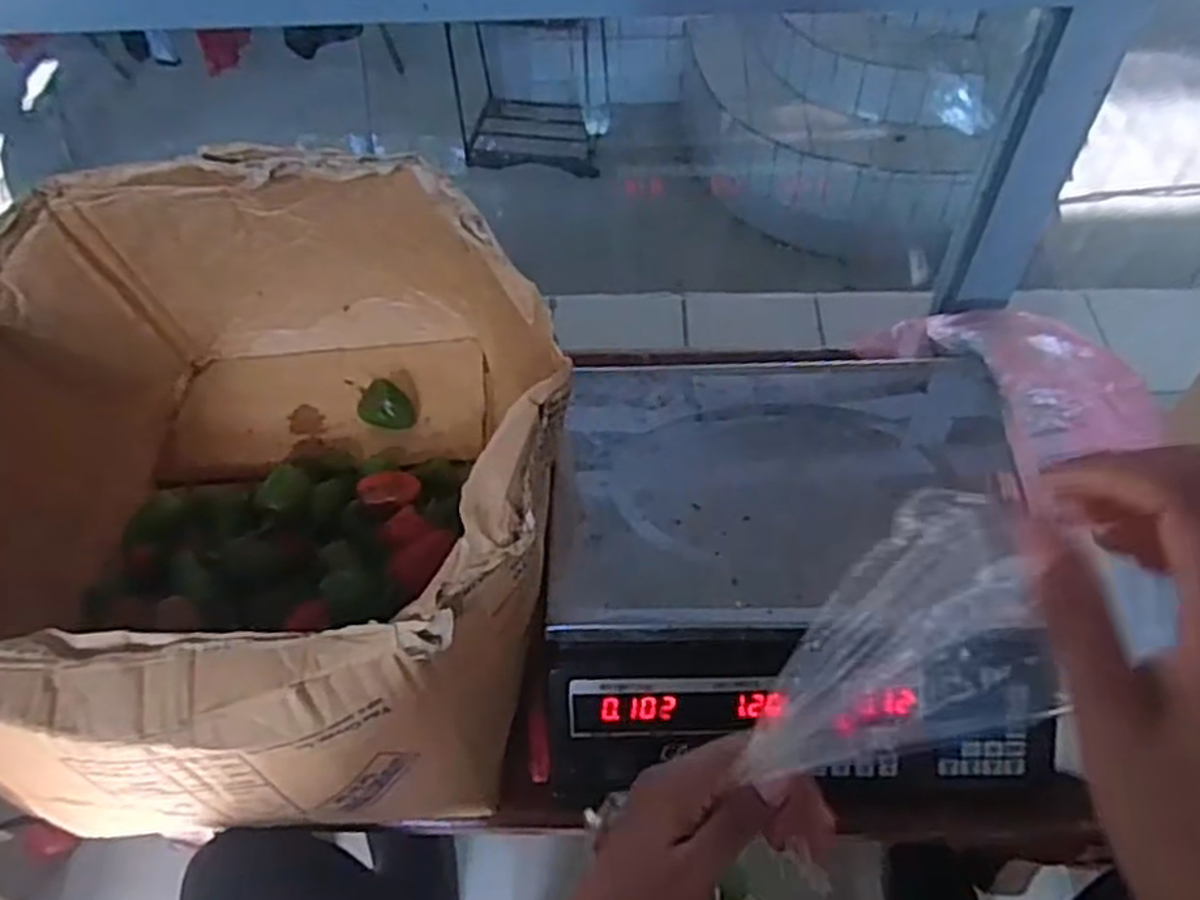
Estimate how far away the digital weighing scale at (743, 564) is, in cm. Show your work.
Endpoints: (548, 728), (1055, 728)
Physical span ≈ 37.1 cm
Span in pixels = 1055 - 548 = 507 px
Focal length ≈ 880 px
Distance from the camera = focal length × physical span / span in pixels = 880 × 37.1 / 507 = 64.4 cm
